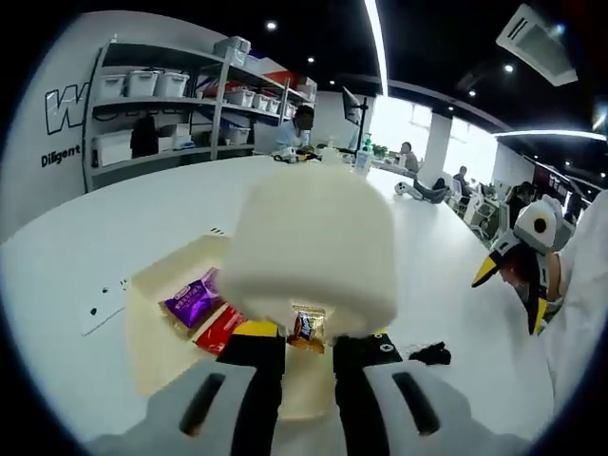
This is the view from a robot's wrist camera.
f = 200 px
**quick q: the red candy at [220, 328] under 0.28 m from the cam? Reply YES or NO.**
YES

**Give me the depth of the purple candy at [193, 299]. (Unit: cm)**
Somewhere near 14.3 cm.

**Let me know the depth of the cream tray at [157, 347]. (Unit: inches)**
3.9 in from the camera.

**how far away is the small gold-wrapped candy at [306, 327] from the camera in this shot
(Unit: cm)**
About 10.3 cm.

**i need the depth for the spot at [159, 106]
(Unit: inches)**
About 52.7 in.

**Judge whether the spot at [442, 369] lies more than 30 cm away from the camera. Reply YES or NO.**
NO

